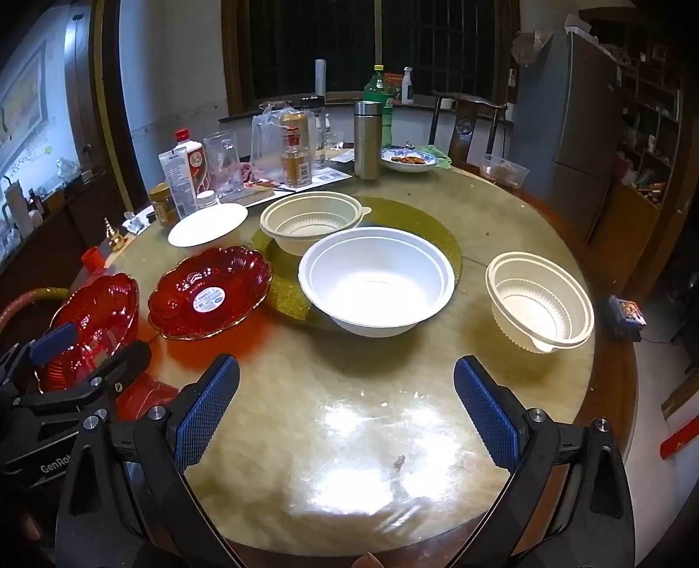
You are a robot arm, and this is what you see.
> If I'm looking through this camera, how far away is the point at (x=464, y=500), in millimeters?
163 millimeters.
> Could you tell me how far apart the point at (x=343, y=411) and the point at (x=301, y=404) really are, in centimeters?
4.2 centimeters.
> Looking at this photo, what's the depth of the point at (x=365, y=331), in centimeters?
23.2 centimeters.
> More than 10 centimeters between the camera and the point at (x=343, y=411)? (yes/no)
Yes.
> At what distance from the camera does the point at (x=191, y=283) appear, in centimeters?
31.4 centimeters.
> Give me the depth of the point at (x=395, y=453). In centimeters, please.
20.4 centimeters.
